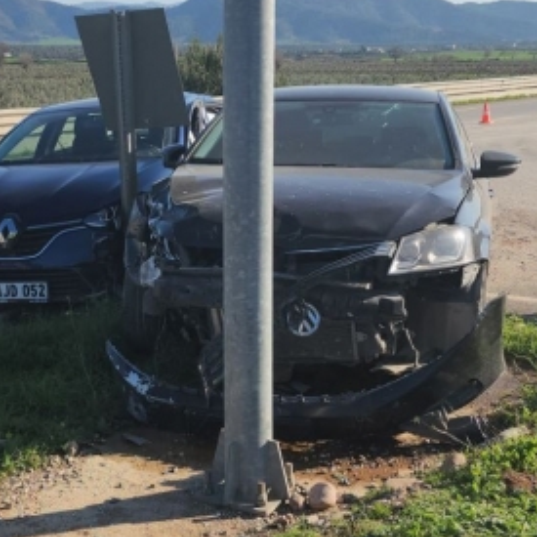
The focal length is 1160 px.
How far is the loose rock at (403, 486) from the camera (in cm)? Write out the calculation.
Opposite edges: (382, 486), (418, 484)
Real span ≈ 14.9 cm
Apparent span = √((418 - 382)² + (486 - 484)²) = 36 px
Distance = focal length · real span / apparent span = 1160 · 14.9 / 36 = 480.1 cm
